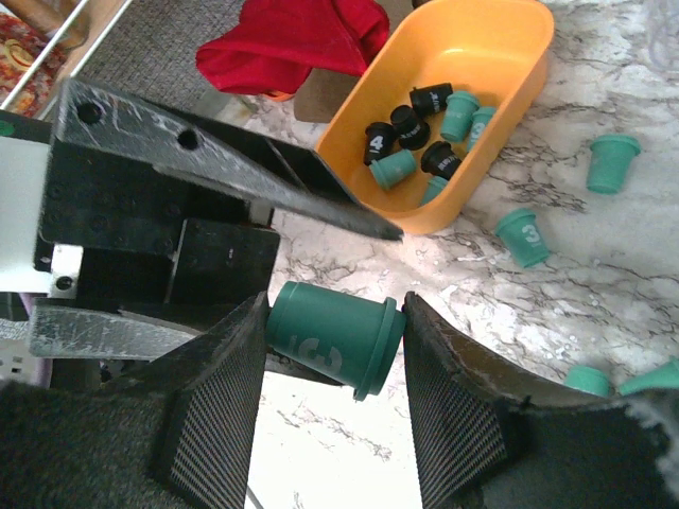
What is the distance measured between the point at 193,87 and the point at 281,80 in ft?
0.81

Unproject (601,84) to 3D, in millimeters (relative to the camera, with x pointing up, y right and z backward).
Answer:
(161, 243, -386)

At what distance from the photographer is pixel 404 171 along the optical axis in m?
0.42

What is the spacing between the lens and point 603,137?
1.093 ft

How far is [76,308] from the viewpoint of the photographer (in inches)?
5.73

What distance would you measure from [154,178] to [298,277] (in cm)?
32.4

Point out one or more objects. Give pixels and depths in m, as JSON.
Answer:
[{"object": "teal capsule", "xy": [334, 341], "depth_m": 0.126}, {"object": "basket", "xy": [499, 42], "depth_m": 0.427}]

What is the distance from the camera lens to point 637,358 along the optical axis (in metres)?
0.29

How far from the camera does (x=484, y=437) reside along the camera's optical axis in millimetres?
35

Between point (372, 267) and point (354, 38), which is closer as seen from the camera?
point (372, 267)

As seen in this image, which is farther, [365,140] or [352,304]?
[365,140]

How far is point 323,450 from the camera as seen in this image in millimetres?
379

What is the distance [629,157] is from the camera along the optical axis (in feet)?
1.07

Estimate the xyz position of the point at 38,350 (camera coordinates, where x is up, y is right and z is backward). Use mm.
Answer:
(-34, -110, -150)

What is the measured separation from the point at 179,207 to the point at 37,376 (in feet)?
0.32

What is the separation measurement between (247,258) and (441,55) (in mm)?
398

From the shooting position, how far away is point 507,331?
0.34 m

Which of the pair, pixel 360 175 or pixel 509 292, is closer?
pixel 509 292
